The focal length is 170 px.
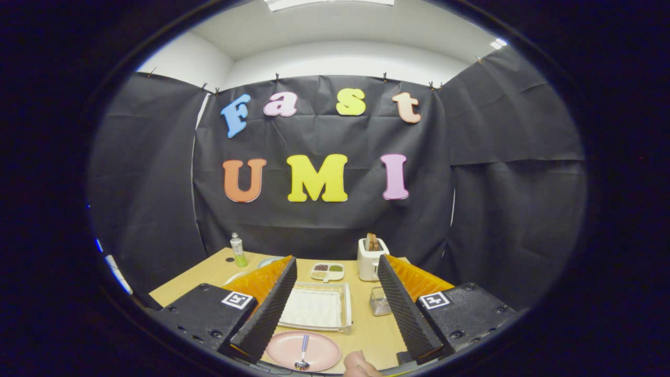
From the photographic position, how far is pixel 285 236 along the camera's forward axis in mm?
945

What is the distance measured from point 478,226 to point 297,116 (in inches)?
50.28

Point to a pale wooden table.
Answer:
(366, 329)

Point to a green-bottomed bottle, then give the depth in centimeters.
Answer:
(238, 250), 68.2 centimeters

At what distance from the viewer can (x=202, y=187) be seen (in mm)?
852

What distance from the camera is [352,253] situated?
37.43 inches

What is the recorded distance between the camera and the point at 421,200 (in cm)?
95.0

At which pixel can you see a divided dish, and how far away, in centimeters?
[327,270], 71.2 centimeters

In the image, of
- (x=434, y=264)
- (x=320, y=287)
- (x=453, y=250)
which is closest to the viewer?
(x=320, y=287)

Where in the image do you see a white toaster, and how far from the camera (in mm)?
[371, 257], 631 mm

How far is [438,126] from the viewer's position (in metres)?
0.916

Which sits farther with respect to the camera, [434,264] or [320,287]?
[434,264]

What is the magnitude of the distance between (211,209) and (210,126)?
2.277 feet

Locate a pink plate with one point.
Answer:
(285, 350)

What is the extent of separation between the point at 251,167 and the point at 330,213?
1.898 ft

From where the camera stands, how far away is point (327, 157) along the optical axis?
93.8 cm

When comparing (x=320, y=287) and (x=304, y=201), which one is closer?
(x=320, y=287)

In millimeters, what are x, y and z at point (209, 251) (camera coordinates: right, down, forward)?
(-948, 488, 875)

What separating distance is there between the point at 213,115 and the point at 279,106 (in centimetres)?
57.0

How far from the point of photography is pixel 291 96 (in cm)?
88.8

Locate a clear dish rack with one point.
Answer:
(319, 308)

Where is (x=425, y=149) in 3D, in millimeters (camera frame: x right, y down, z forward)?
(541, -315, 932)

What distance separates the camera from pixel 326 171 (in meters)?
0.942
